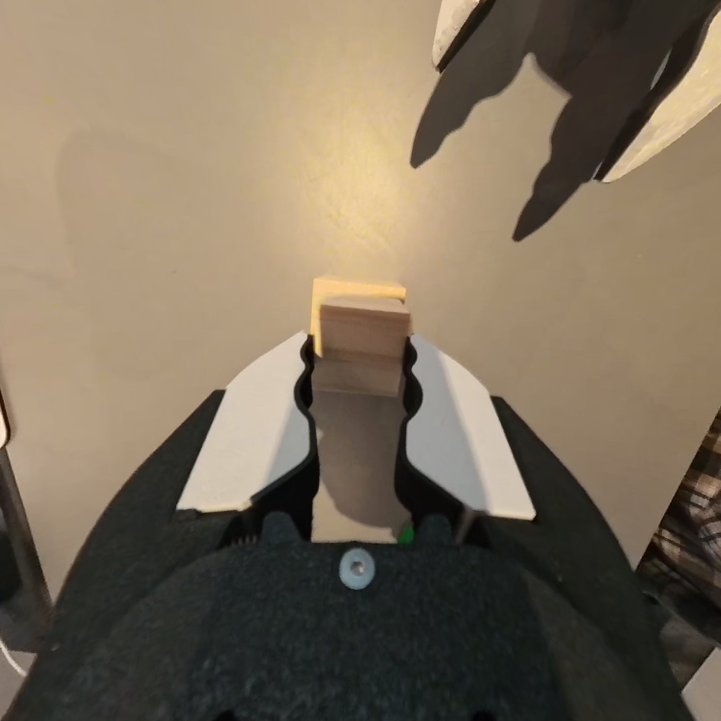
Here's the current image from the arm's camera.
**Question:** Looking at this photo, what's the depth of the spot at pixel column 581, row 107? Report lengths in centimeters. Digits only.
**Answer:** 17.8

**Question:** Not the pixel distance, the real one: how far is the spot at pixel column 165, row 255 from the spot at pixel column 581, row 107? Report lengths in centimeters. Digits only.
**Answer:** 27.8

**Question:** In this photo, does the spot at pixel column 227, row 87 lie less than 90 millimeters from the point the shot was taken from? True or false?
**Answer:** False.

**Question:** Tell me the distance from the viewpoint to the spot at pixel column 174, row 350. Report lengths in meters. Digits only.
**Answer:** 0.231

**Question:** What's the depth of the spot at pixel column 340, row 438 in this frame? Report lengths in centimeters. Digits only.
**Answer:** 25.1

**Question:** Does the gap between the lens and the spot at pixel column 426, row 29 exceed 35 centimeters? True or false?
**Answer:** False.

